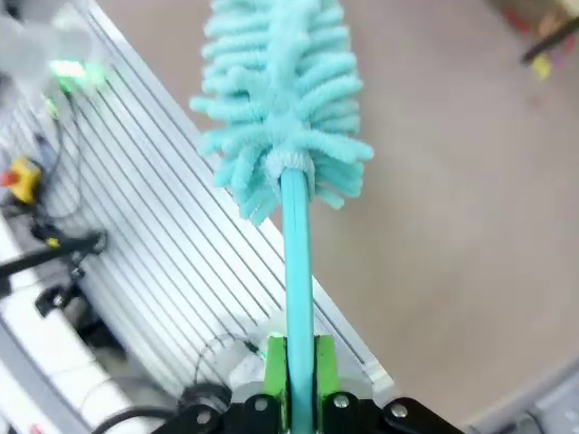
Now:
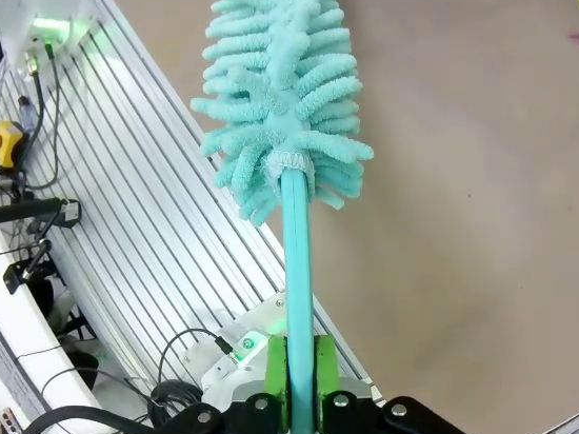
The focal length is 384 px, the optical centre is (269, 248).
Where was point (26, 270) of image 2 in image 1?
[59, 296]
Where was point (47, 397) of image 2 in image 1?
[86, 411]
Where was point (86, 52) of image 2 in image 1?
[102, 93]
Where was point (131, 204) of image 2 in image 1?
[156, 231]
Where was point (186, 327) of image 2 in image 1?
[213, 333]
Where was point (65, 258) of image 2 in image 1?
[90, 281]
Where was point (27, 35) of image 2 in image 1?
[46, 78]
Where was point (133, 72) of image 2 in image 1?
[151, 114]
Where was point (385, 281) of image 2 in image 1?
[386, 286]
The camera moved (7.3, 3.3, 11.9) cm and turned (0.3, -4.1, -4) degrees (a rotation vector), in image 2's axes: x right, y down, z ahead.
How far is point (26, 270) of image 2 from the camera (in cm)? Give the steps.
Same point in image 1: (59, 296)
Lens distortion: too large to triangulate
Depth by eye ≈ 64.2 cm
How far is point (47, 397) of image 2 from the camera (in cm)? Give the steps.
Same point in image 1: (86, 411)
Lens distortion: too large to triangulate
Depth by eye ≈ 70.0 cm
